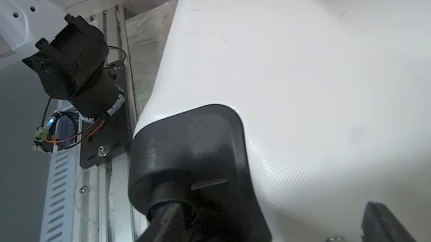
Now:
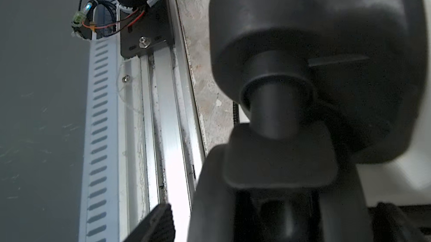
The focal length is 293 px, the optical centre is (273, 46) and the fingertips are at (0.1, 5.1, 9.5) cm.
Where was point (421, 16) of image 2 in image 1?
[245, 157]
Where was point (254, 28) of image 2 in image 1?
[153, 170]
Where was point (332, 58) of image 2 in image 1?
[207, 182]
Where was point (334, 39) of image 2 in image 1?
[202, 173]
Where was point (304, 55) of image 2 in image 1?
[189, 182]
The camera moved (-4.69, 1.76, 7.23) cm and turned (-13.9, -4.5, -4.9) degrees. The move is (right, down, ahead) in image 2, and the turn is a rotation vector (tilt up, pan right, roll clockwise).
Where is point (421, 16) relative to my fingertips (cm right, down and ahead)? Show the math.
In image 1: (245, 157)
Lens distortion: small
Corrected for the turn = (245, 157) rotated by (13.9, 4.5, 4.9) degrees = (263, 79)
Parallax in x = 263 - 421 = -158 px
Pixels from centre = 263 - 273 = -10 px
Depth = (focal length · move right - pixels from centre · move ahead) / parallax = (293 · (-4.69) - (-10) · 7.23) / (-158) = (-1374.17 - (-72.3)) / (-158) = -1301.87 / (-158) = 8.2 cm
Right of the camera = (x - centre x) · depth / focal length = (421 - 273) · 8.2 / 293 = 4.1 cm
Down from the camera = (y - centre y) · depth / focal length = (16 - 46) · 8.2 / 293 = -0.8 cm
From the fingertips = (right, down, depth) - fingertips = (4.1, -0.8, 8.2) - (0.1, 5.1, 9.5) = (4.0, -5.9, -1.3) cm
Between the fingers? no
